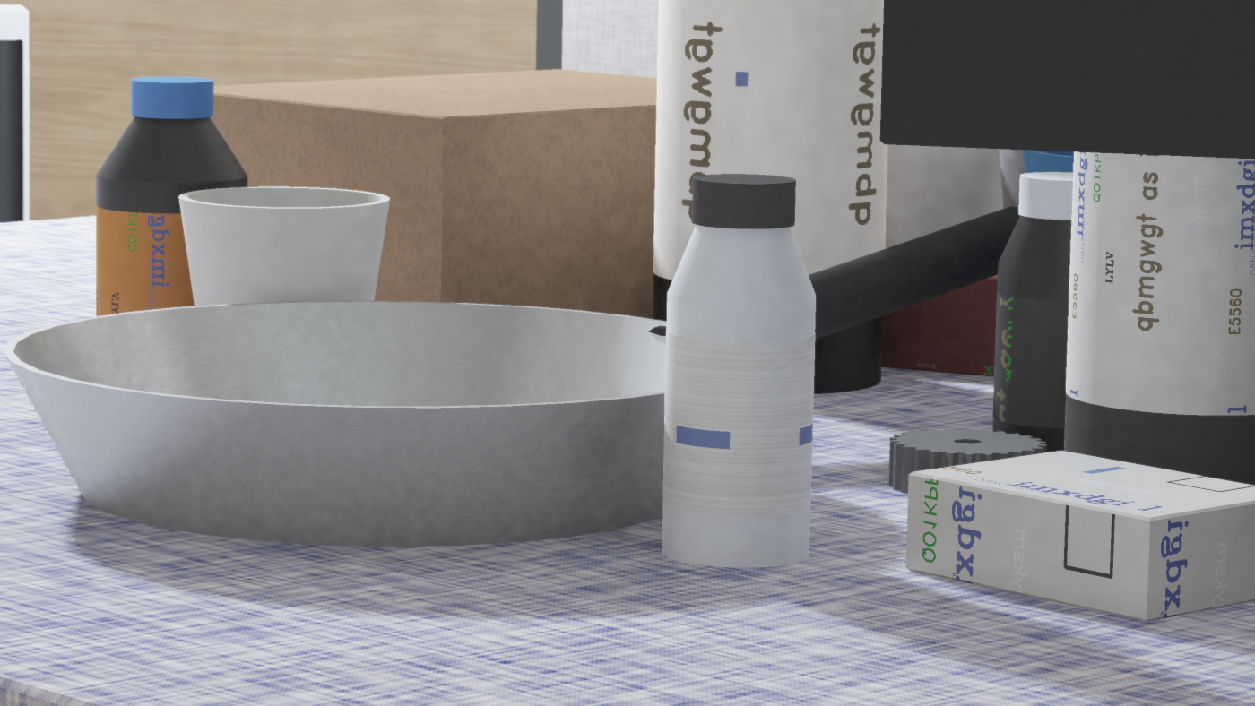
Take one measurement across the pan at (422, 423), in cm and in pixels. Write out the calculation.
True size ≈ 19.1 cm
Endpoints: (43, 423), (663, 423)
Apparent size = 663 − 43 = 620 px
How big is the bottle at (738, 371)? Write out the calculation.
True size ≈ 11.3 cm
Endpoints: (735, 566), (743, 174)
Apparent size = √((743 − 735)² + (566 − 174)²) = 392 px
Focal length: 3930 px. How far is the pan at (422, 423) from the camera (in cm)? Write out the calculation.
Distance = focal length × true size ÷ apparent size = 3930 × 19.1 ÷ 620 = 121.1 cm
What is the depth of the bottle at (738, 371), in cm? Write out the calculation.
Distance = focal length × true size ÷ apparent size = 3930 × 11.3 ÷ 392 = 113.3 cm
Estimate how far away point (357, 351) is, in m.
1.352
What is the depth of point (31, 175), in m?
4.684
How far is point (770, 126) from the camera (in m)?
1.451
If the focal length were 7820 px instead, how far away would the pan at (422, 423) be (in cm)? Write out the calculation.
Distance = focal length × true size ÷ apparent size = 7820 × 19.1 ÷ 620 = 240.9 cm
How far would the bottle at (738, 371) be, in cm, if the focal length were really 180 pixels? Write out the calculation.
Distance = focal length × true size ÷ apparent size = 180 × 11.3 ÷ 392 = 5.2 cm
